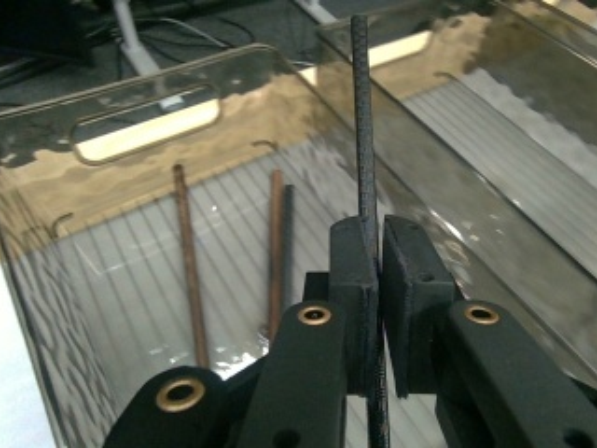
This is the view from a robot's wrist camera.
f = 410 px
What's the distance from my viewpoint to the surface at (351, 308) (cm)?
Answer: 7.8
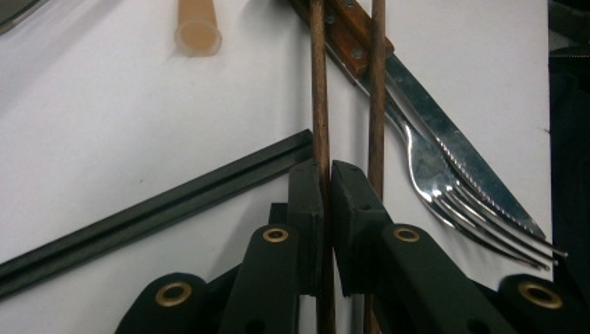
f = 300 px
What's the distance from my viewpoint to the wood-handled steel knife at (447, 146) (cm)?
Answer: 13.6
